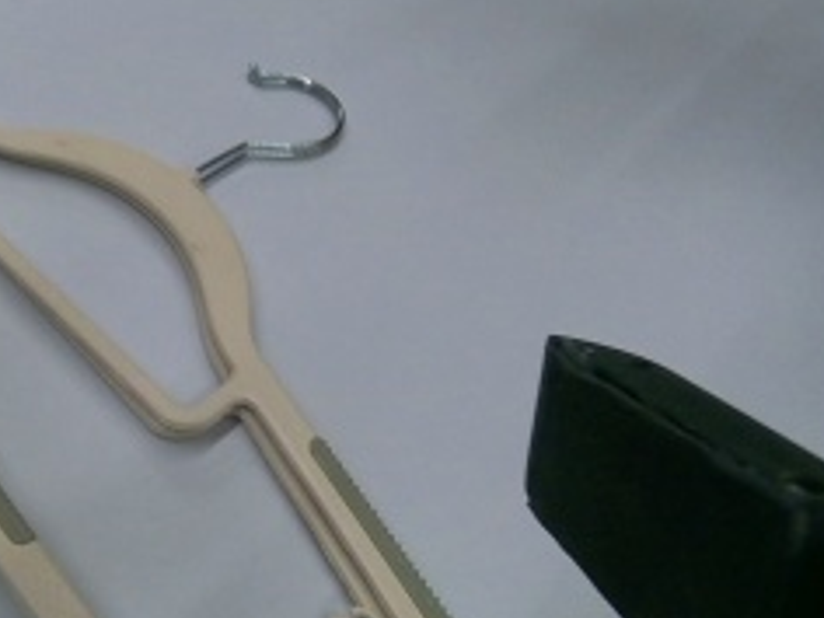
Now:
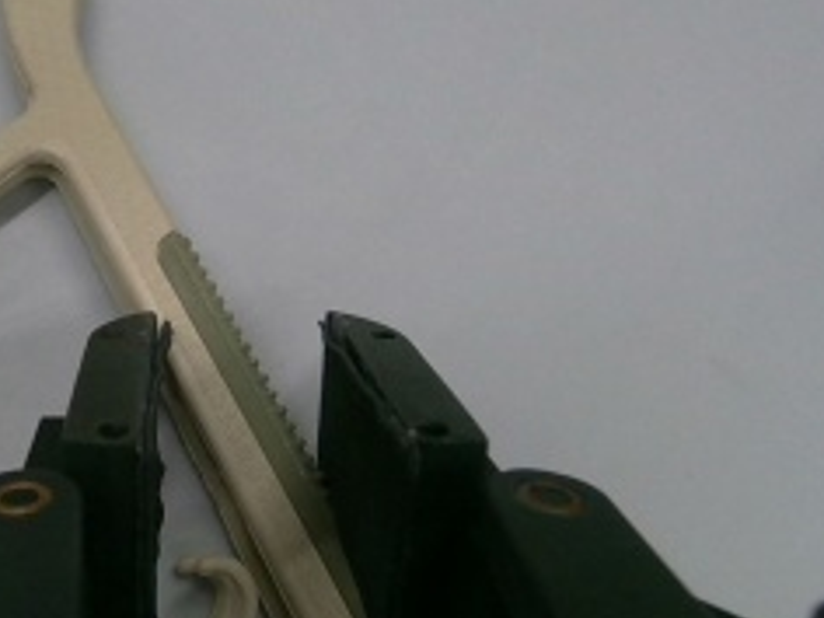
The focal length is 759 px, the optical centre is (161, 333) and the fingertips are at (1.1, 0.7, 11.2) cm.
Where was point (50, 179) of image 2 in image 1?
[239, 416]
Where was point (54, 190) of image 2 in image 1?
[241, 422]
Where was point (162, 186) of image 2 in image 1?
[307, 414]
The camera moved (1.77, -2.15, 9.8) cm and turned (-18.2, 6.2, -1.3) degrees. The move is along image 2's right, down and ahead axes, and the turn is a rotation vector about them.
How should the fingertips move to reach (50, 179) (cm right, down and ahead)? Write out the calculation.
Match in image 1: (239, 416)
Lens distortion: small
With the camera's turn undone = (239, 416) rotated by (18.2, -6.2, 1.3) degrees = (157, 173)
Disparity in x = 157 − 50 = 107 px
Pixels from centre = 157 − 161 = -4 px
Depth = (focal length × move right − pixels from centre × move ahead) ÷ disparity = (759 × 1.77 − (-4) × 9.8) ÷ 107 = (1343.43 − (-39.2)) ÷ 107 = 1382.63 ÷ 107 = 12.9 cm
Right of the camera = (x − centre x) × depth ÷ focal length = (50 − 161) × 12.9 ÷ 759 = -1.9 cm
Down from the camera = (y − centre y) × depth ÷ focal length = (179 − 333) × 12.9 ÷ 759 = -2.6 cm
From the fingertips = (right, down, depth) − fingertips = (-1.9, -2.6, 12.9) − (1.1, 0.7, 11.2) = (-3.0, -3.3, 1.7) cm
Would the fingertips close on that exact spot? no
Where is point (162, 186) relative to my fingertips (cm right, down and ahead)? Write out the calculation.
Match in image 1: (307, 414)
Lens distortion: small
With the camera's turn undone = (307, 414) rotated by (18.2, -6.2, 1.3) degrees = (225, 173)
Disparity in x = 225 − 162 = 63 px
Pixels from centre = 225 − 161 = 64 px
Depth = (focal length × move right − pixels from centre × move ahead) ÷ disparity = (759 × 1.77 − 64 × 9.8) ÷ 63 = (1343.43 − 627.2) ÷ 63 = 716.23 ÷ 63 = 11.4 cm
Right of the camera = (x − centre x) × depth ÷ focal length = (162 − 161) × 11.4 ÷ 759 = 0.0 cm
Down from the camera = (y − centre y) × depth ÷ focal length = (186 − 333) × 11.4 ÷ 759 = -2.2 cm
From the fingertips = (right, down, depth) − fingertips = (0.0, -2.2, 11.4) − (1.1, 0.7, 11.2) = (-1.1, -2.9, 0.2) cm
Would the fingertips close on that exact spot? no
